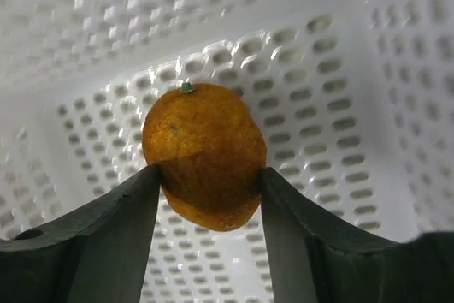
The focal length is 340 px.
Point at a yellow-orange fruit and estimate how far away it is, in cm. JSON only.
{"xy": [202, 134], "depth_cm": 13.1}
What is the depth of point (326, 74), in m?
0.152
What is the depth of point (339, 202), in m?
0.172
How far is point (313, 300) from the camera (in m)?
0.061
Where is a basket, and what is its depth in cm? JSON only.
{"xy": [351, 57], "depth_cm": 14.7}
